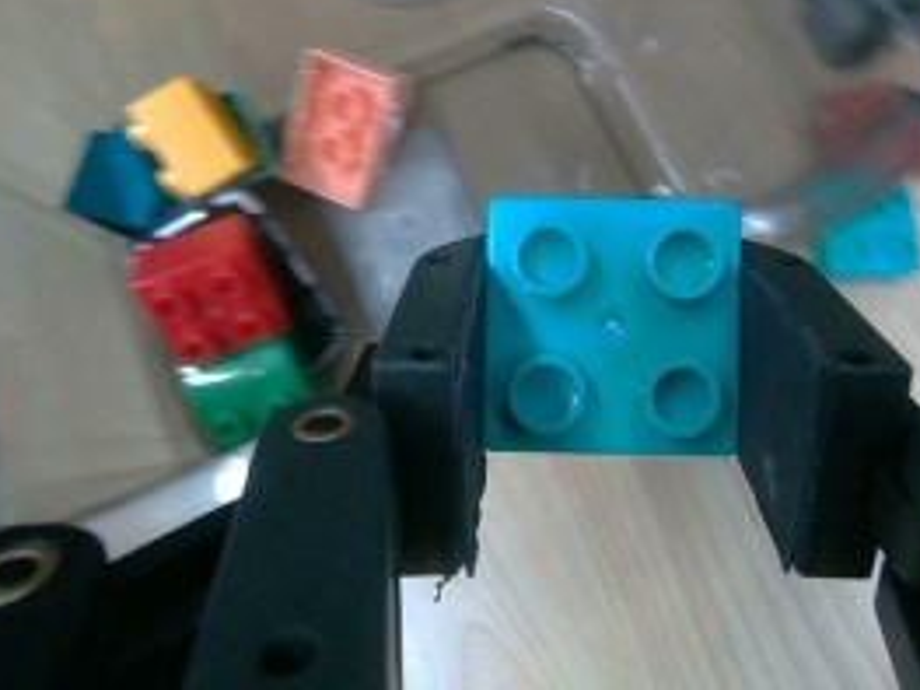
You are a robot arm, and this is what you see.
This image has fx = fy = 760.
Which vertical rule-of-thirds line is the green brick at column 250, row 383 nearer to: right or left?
left
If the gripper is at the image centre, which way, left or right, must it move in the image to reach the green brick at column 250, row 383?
left
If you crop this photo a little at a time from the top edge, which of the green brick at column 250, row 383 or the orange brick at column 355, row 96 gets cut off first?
the orange brick
